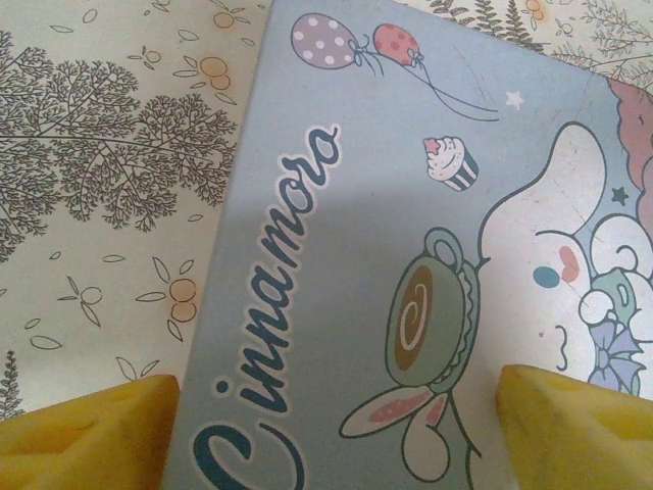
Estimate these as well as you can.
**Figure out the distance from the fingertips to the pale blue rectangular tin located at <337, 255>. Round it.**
3 cm

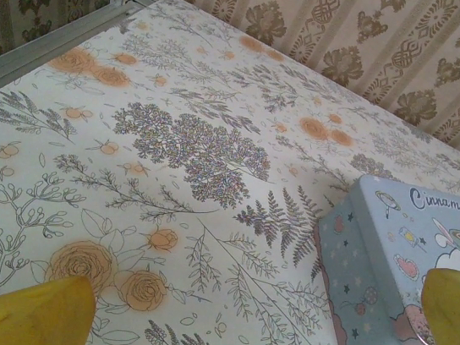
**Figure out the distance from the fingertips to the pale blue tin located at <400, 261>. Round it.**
16 cm

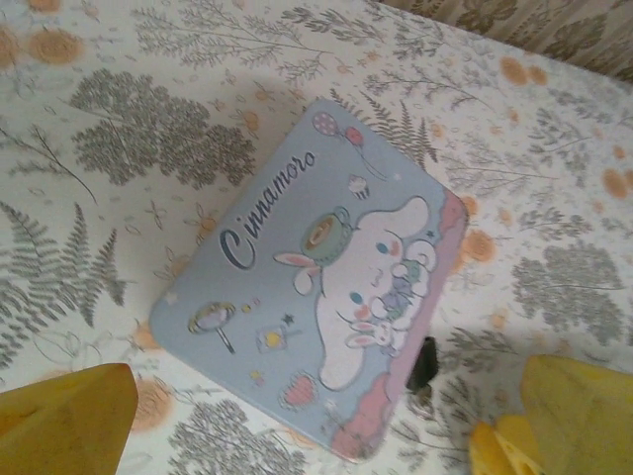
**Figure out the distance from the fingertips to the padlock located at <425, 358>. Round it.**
21 cm

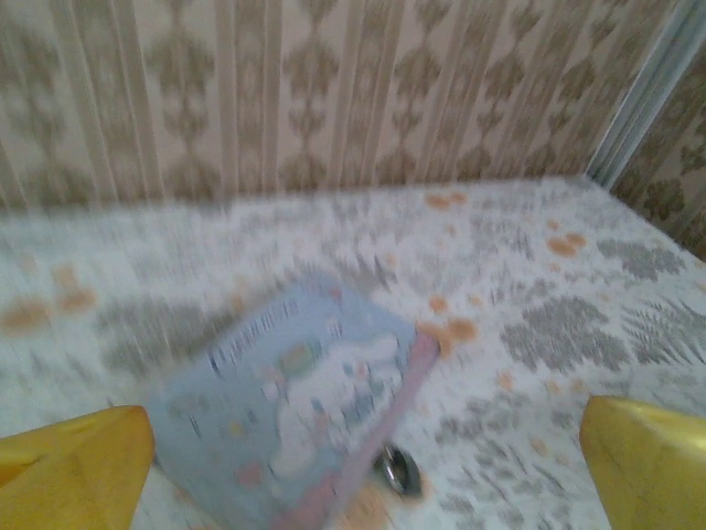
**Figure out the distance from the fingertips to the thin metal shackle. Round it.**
23 cm

